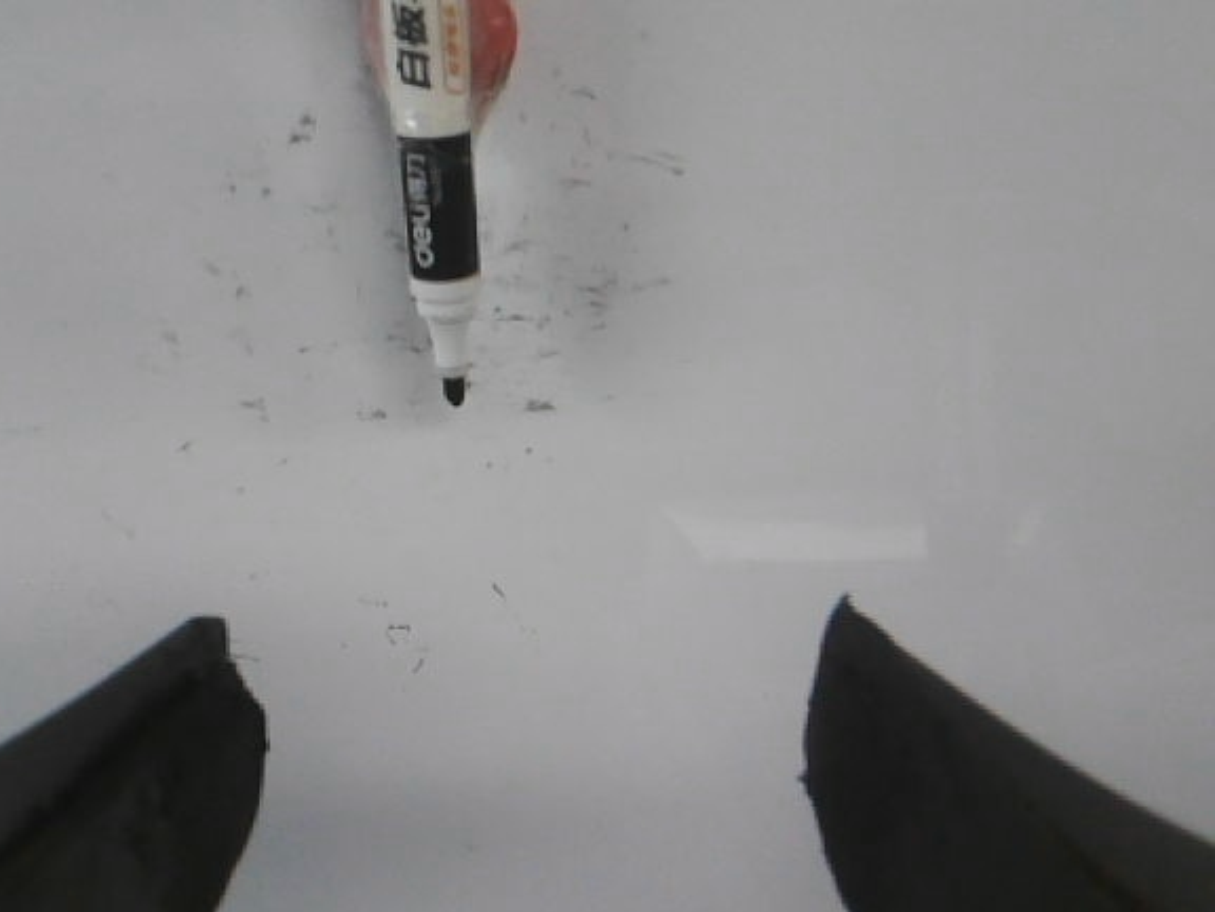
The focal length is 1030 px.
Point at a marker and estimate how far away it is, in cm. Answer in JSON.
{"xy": [425, 53], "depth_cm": 18.5}
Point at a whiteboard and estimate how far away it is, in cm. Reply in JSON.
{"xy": [846, 315], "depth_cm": 24.1}
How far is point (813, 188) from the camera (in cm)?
22.6
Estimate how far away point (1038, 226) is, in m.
0.23
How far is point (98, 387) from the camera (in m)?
0.25
